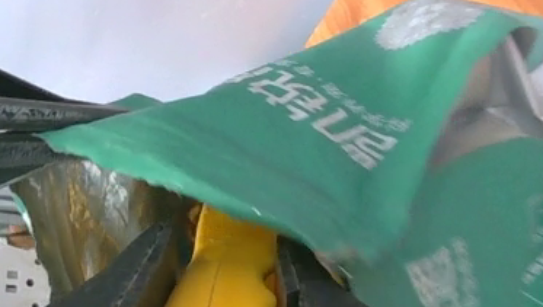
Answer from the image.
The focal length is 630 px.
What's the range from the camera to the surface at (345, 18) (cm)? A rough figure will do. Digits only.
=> 69
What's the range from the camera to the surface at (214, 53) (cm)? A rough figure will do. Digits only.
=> 78
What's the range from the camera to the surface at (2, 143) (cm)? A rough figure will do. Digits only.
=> 16
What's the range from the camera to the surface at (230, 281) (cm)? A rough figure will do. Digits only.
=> 11
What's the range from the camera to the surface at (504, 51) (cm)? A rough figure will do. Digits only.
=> 20
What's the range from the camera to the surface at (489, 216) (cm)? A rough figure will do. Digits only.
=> 18
